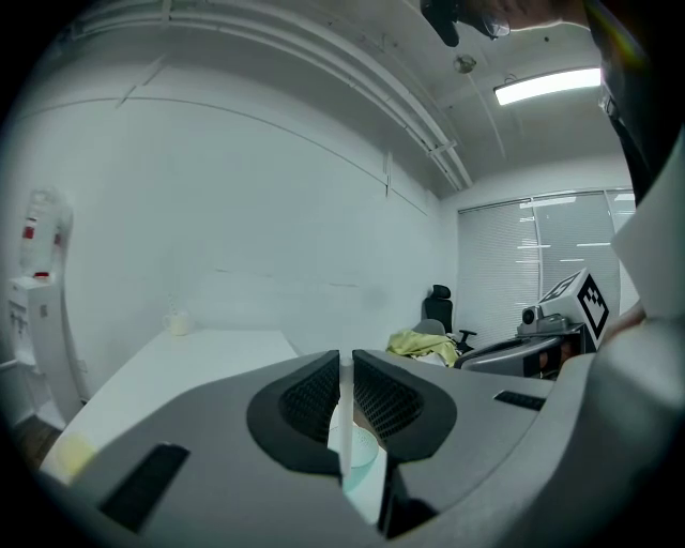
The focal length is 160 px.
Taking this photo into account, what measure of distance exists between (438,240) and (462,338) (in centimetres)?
142.0

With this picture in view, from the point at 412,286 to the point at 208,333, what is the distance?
183.6 centimetres

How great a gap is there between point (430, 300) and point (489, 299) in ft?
2.57

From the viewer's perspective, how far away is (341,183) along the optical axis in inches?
46.79

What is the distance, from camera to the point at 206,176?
0.65 metres

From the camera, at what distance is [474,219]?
183.4cm

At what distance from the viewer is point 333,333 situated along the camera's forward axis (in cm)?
114.7

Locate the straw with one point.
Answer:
(343, 419)

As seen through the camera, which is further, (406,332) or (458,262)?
(458,262)

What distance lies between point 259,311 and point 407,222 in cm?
166.6

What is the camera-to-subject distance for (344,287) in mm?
1201

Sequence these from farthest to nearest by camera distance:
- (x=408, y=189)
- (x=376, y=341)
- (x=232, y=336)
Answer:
(x=408, y=189), (x=376, y=341), (x=232, y=336)

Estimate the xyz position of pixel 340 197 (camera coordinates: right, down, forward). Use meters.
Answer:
(-0.015, -0.589, 1.185)

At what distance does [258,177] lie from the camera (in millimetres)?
831

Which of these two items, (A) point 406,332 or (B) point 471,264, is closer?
(A) point 406,332

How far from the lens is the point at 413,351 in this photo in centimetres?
132.3

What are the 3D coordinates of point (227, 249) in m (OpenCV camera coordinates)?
(-0.621, -0.126, 0.758)

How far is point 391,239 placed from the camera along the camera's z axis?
152.1 centimetres
